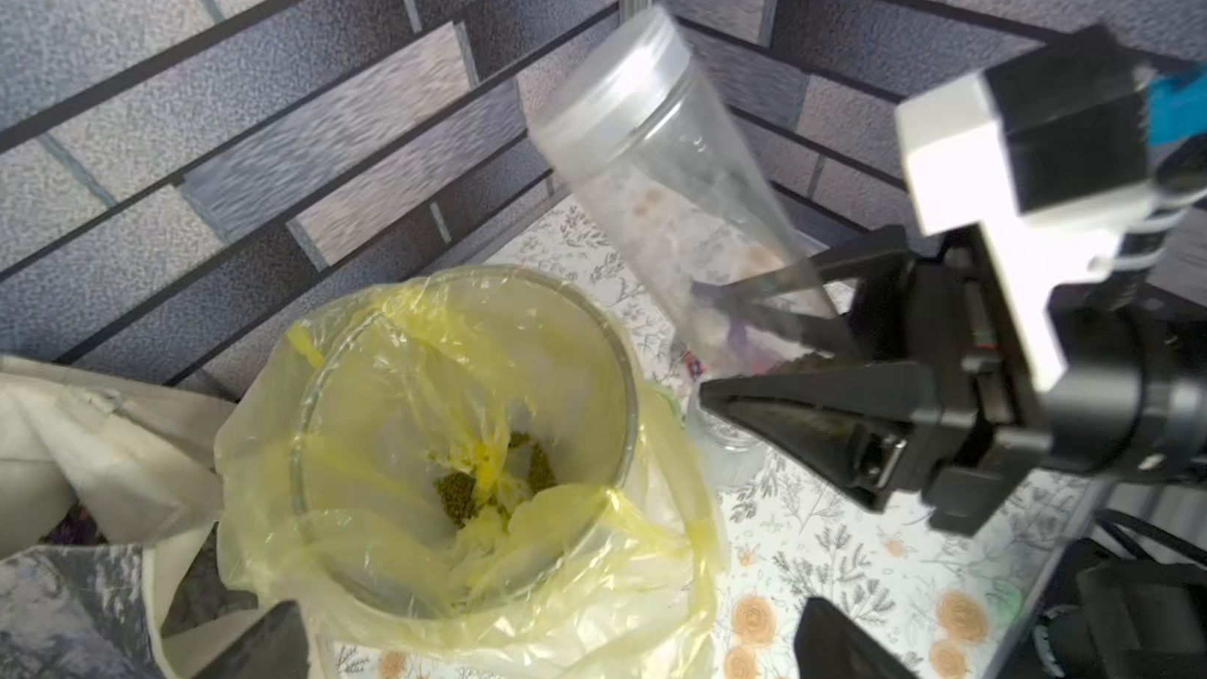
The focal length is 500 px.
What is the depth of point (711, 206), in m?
0.164
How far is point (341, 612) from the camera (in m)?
0.267
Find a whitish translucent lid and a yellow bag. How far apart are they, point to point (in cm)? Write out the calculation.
Whitish translucent lid: pixel (619, 86), depth ≈ 14.4 cm
Yellow bag: pixel (396, 389), depth ≈ 40.8 cm
Gap in the image plane ≈ 17.9 cm
Depth gap = 40.8 - 14.4 = 26.4 cm
Distance = √(gap in the image plane² + depth gap²) = √(17.9² + 26.4²) = 31.9 cm
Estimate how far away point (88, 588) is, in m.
0.313
